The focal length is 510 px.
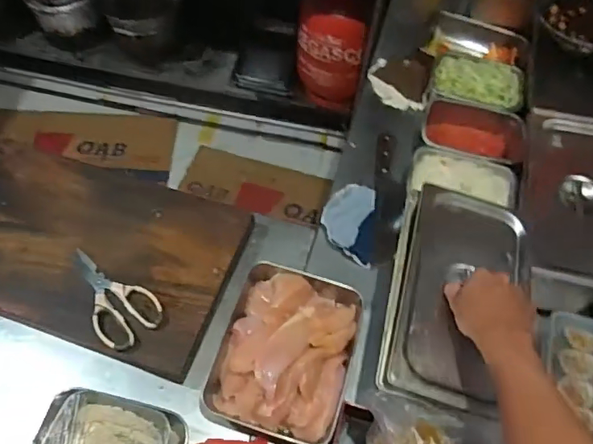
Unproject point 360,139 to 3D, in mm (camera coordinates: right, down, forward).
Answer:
(133, -171, 1090)

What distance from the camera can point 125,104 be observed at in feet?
7.302

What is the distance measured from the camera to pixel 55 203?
34.32 inches

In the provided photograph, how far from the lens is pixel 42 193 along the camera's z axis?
0.878 m

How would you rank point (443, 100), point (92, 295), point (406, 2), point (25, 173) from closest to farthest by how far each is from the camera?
point (92, 295) < point (25, 173) < point (443, 100) < point (406, 2)

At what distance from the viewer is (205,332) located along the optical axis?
31.31 inches

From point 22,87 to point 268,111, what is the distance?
109.4cm

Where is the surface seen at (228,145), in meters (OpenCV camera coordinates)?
(-0.288, -0.316, 2.149)

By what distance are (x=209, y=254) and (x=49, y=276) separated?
0.862 feet

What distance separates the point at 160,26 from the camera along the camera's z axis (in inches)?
81.93

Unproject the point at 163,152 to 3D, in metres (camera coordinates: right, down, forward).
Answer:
(-0.561, -0.292, 2.155)

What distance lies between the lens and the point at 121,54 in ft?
7.003

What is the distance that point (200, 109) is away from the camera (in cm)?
217.3

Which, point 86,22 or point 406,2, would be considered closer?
point 406,2

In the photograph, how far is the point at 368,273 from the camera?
0.889 meters

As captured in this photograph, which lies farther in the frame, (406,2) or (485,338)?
(406,2)

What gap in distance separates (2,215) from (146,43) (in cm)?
146.5

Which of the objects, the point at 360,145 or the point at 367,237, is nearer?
the point at 367,237

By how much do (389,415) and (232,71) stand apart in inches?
67.61

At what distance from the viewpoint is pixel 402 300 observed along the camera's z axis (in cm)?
67.5

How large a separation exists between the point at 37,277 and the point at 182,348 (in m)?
0.280

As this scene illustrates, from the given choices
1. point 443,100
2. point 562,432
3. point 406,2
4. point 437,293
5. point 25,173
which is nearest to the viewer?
point 562,432

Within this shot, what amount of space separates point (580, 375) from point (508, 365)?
238mm
